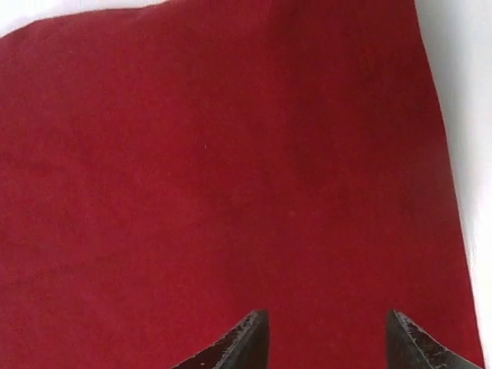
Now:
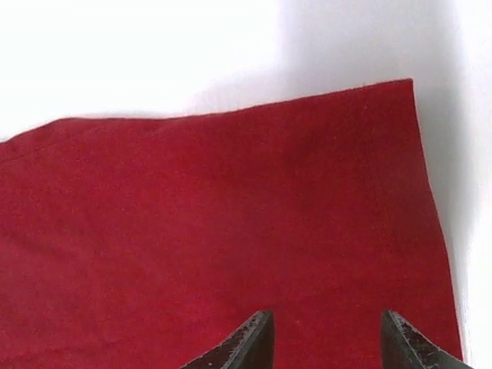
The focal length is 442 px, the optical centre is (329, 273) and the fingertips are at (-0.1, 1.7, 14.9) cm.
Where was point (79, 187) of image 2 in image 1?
[61, 93]
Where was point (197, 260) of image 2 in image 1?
[185, 159]
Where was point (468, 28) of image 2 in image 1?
out of view
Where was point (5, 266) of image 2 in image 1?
out of view
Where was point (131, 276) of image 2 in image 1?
[119, 184]
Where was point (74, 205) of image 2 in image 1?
[58, 114]
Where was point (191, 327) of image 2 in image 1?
[184, 231]
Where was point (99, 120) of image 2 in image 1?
[75, 15]
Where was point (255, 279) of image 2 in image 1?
[245, 172]
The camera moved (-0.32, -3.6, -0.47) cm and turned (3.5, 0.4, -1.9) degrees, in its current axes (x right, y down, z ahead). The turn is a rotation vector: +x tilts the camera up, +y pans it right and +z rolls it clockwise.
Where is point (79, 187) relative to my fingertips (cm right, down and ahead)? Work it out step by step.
Match in image 1: (61, 93)
Lens distortion: small
Corrected for the turn = (61, 93) rotated by (-3.5, -0.4, 1.9) degrees = (69, 114)
Disparity in y = 114 − 187 = -73 px
Pixels from centre = 114 − 273 = -159 px
Depth = (focal length × move down − pixels from centre × move ahead) ÷ disparity = (442 × (-3.6) − (-159) × (-0.47)) ÷ (-73) = (-1591.2 − 74.73) ÷ (-73) = -1665.93 ÷ (-73) = 22.8 cm
Right of the camera ≈ -13.1 cm
Down from the camera ≈ -4.5 cm
From the fingertips = (right, down, depth) − fingertips = (-13.1, -4.5, 22.8) − (-0.1, 1.7, 14.9) = (-13.0, -6.2, 7.9) cm
Would closing now pinch that exact spot? no
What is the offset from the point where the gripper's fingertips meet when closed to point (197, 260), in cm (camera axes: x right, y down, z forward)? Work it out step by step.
Match in image 1: (185, 159)
Lens distortion: small
Corrected for the turn = (185, 159) rotated by (-3.5, -0.4, 1.9) degrees = (187, 182)
Disparity in y = 182 − 260 = -78 px
Pixels from centre = 182 − 273 = -91 px
Depth = (focal length × move down − pixels from centre × move ahead) ÷ disparity = (442 × (-3.6) − (-91) × (-0.47)) ÷ (-78) = (-1591.2 − 42.77) ÷ (-78) = -1633.97 ÷ (-78) = 20.9 cm
Right of the camera = (x − centre x) × depth ÷ focal length = (197 − 329) × 20.9 ÷ 442 = -6.2 cm
Down from the camera = (y − centre y) × depth ÷ focal length = (260 − 273) × 20.9 ÷ 442 = -0.6 cm
From the fingertips = (right, down, depth) − fingertips = (-6.2, -0.6, 20.9) − (-0.1, 1.7, 14.9) = (-6.1, -2.3, 6.0) cm
Would closing now pinch that exact spot? no
